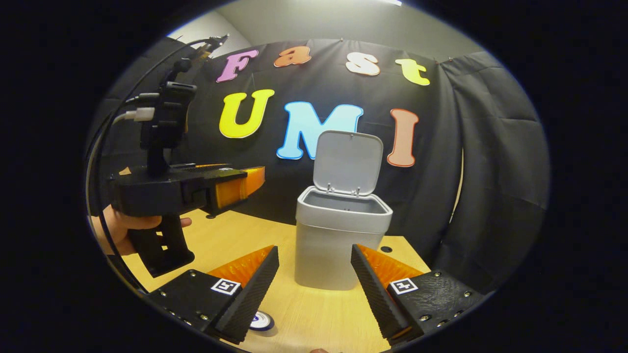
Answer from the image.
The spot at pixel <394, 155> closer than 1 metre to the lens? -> Yes.
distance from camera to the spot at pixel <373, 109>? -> The spot at pixel <373, 109> has a depth from the camera of 0.597 metres.
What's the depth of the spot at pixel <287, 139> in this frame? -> The spot at pixel <287, 139> sits 0.638 metres from the camera.
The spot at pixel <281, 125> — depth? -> From the viewpoint of this photo, the spot at pixel <281, 125> is 0.643 metres away.
